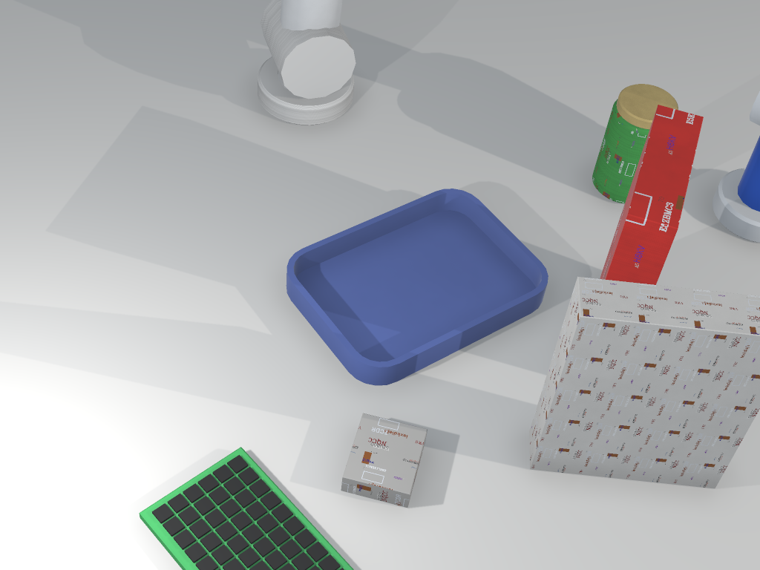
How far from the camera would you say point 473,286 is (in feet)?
4.712

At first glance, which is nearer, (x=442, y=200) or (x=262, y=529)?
(x=262, y=529)

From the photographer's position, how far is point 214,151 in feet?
5.145

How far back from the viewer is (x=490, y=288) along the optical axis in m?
1.437

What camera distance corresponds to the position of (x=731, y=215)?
152.7 cm

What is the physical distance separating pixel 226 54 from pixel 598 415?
2.774 ft

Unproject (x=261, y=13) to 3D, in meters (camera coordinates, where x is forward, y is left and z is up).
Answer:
(1.787, 0.184, 0.423)

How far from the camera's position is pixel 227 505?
46.69 inches

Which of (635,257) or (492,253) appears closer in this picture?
(635,257)

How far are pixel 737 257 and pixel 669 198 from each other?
1.284ft

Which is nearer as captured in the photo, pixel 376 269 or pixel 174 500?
pixel 174 500

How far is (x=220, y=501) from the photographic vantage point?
1188 mm

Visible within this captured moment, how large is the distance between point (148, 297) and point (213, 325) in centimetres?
9.1

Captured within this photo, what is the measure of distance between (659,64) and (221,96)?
0.680 meters

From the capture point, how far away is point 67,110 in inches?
62.97

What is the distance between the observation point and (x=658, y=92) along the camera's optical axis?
4.904 feet

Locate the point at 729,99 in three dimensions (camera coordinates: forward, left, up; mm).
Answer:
(1738, -530, 281)
